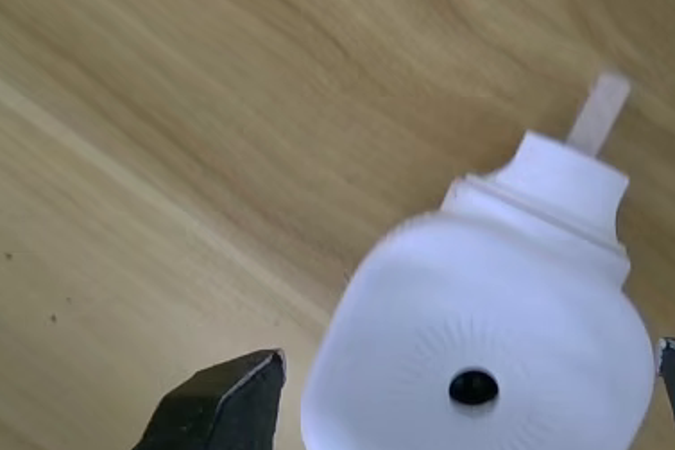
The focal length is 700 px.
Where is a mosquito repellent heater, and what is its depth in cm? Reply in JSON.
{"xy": [471, 388], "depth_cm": 10.6}
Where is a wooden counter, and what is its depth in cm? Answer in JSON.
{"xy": [113, 153], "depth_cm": 14.6}
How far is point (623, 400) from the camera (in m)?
0.101
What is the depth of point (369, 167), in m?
0.143
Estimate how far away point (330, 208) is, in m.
0.145
